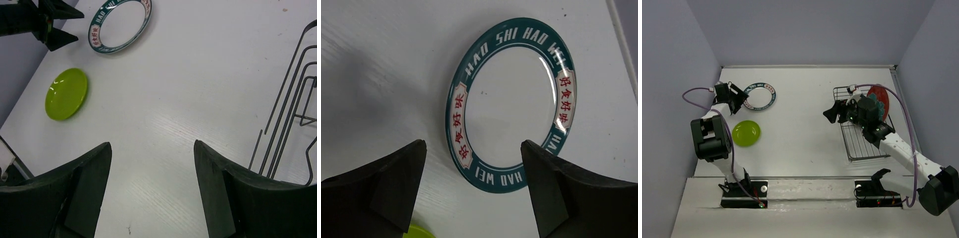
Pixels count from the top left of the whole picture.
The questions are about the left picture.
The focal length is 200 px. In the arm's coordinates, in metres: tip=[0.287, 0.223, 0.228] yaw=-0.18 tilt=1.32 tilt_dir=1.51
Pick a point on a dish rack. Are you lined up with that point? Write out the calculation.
Dish rack: pixel (278, 148)
Spot straight below the gripper: (209, 177)
Error right in the image ≈ 0.106 m
Error up in the image ≈ 0.032 m
Image right, in the arm's axes = (cos(yaw), sin(yaw)) = (cos(-0.18), sin(-0.18)) = (0.984, -0.179)
Image up, in the arm's axes = (-sin(yaw), cos(yaw)) = (0.179, 0.984)
Move = error right · image right + error up · image up = 0.106 · (0.984, -0.179) + 0.032 · (0.179, 0.984) = (0.110, 0.013) m
Goal = tip + move = (0.287, 0.223) + (0.110, 0.013) = (0.397, 0.236) m
Distance to move = √(0.110² + 0.013²) = 0.111 m
Lined up (within 0.02 m)? 0.111 ≥ 0.02, so no
